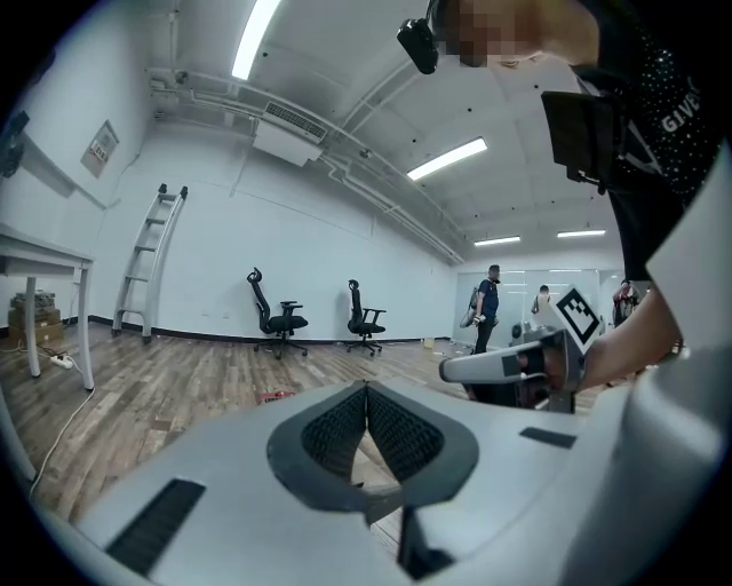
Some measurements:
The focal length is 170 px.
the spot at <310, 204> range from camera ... 2843 millimetres
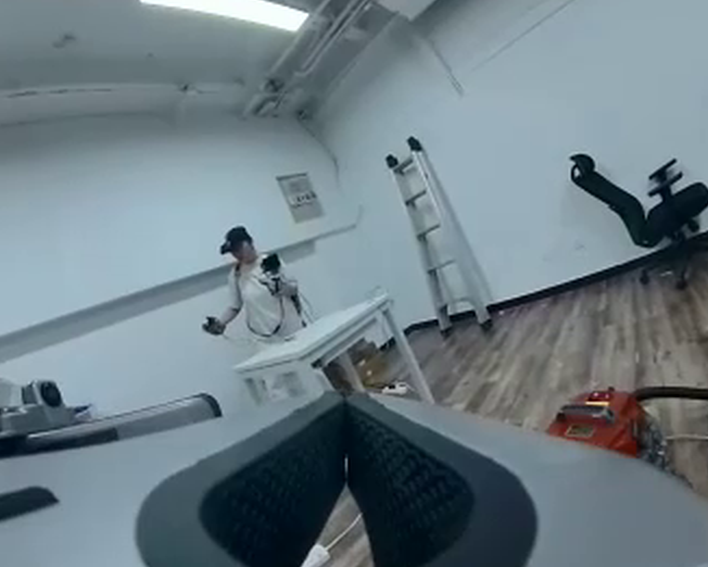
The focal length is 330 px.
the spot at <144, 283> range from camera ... 2431 millimetres
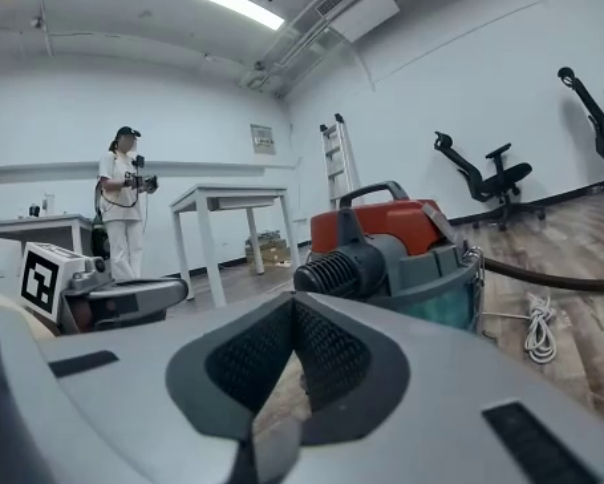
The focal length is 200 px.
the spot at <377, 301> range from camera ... 253 millimetres
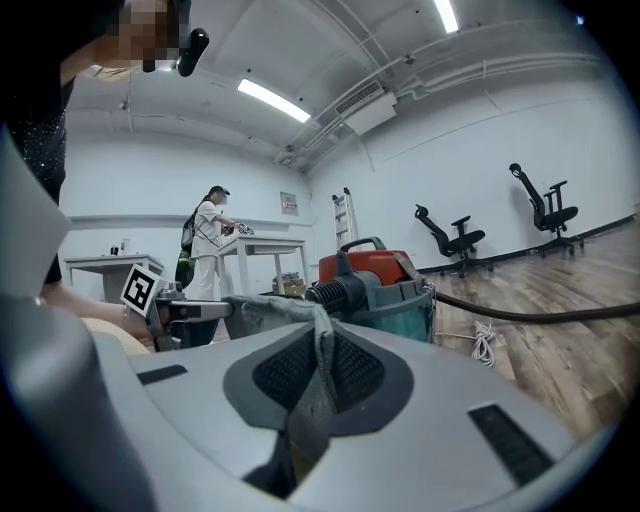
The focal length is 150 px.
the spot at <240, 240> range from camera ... 1183 millimetres
